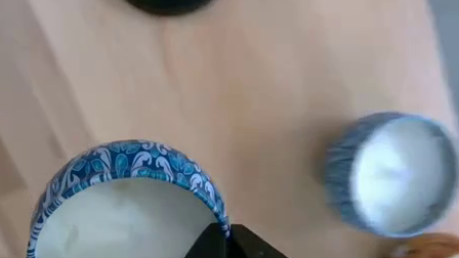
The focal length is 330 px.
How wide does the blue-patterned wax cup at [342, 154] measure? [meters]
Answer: Roughly 0.063 m.
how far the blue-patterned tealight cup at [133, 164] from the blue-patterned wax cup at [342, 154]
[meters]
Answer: ~0.114 m
